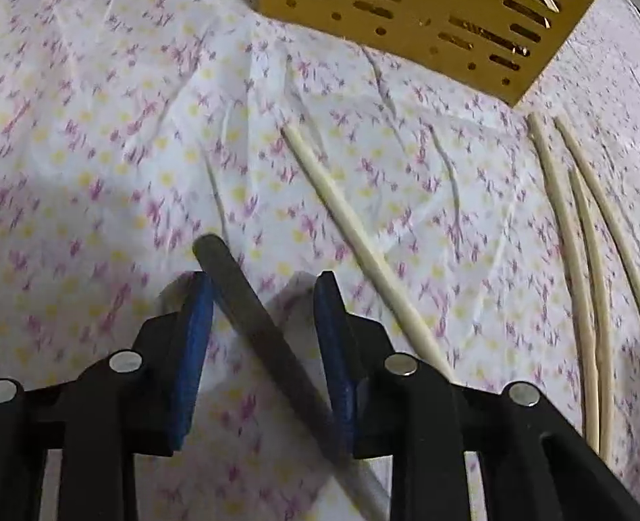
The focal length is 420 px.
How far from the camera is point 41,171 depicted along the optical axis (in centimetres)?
11.6

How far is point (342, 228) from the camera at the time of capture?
0.14 meters

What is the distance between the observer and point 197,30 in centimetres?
15.5

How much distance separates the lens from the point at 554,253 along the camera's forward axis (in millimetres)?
172

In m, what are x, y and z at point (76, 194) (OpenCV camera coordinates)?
(-0.079, -0.019, 0.118)

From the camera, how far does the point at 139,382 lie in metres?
0.07

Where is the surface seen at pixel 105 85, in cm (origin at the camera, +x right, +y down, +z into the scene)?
(-8.1, -6.5, 13.4)

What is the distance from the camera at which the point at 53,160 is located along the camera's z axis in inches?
4.67

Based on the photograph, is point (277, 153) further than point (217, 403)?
Yes

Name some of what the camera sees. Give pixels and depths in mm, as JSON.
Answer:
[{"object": "metal spoon handle", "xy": [262, 328], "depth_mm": 124}]

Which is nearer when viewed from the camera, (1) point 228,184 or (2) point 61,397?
(2) point 61,397

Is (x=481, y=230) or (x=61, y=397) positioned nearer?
(x=61, y=397)

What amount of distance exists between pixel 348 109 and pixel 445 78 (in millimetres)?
66

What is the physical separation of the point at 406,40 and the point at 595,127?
0.495 feet

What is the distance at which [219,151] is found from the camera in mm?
139

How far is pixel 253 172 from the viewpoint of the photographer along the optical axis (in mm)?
140

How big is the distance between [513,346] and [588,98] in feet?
0.66

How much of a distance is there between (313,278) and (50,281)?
0.08 metres
